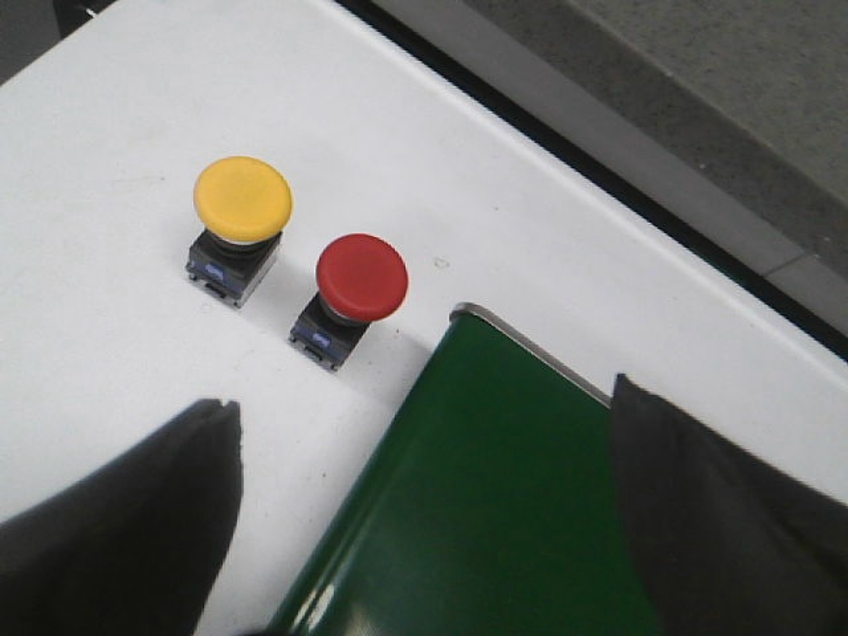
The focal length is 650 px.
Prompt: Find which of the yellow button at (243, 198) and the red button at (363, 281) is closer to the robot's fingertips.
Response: the red button

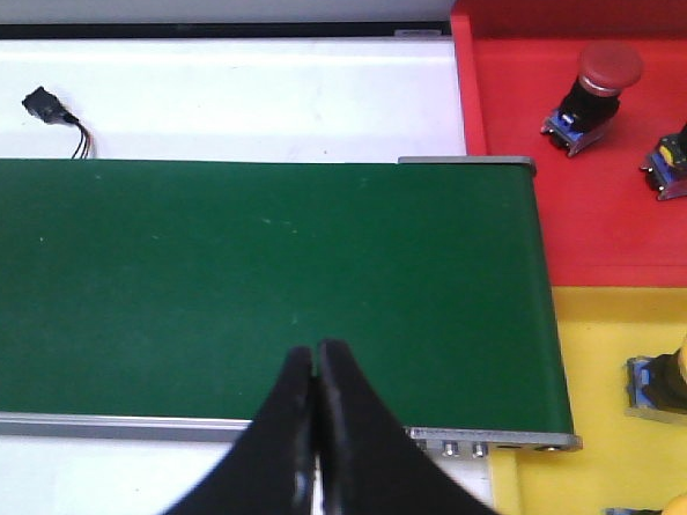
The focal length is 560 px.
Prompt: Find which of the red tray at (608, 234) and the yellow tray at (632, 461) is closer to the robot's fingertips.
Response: the yellow tray

